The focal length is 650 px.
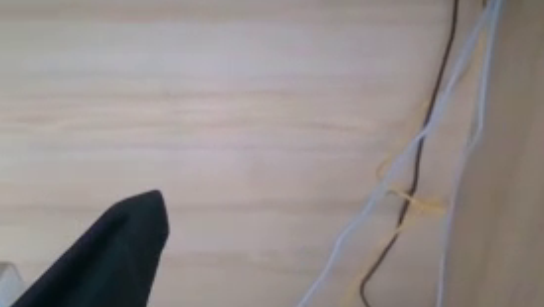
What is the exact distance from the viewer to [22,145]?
922 millimetres

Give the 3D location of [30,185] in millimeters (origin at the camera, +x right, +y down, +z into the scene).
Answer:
(-334, 50, 969)

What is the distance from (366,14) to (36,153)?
18.86 inches

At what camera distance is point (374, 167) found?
3.024ft

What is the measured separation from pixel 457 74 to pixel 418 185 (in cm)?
19.2

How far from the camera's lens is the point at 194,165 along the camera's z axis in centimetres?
93.5

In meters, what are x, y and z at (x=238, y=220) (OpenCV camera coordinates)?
(-0.051, 0.107, 1.004)

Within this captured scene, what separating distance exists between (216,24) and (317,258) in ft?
1.408

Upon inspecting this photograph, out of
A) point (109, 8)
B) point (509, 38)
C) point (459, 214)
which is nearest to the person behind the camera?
point (509, 38)

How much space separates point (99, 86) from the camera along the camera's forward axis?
85.9 centimetres

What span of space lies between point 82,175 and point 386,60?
45.1cm

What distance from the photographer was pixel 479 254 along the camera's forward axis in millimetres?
823

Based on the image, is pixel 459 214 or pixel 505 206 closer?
pixel 505 206

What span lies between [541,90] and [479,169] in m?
0.221

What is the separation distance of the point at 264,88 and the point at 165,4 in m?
0.152

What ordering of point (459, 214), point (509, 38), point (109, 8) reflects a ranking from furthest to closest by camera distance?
point (459, 214) → point (109, 8) → point (509, 38)

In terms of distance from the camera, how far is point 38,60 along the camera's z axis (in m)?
0.840

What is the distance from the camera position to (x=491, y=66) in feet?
2.518

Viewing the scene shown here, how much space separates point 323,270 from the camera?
1.062 metres

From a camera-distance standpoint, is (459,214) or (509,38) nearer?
(509,38)

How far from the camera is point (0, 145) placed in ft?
3.027

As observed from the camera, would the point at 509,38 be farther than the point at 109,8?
No

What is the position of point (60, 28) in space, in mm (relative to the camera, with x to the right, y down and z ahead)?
(-239, -138, 812)
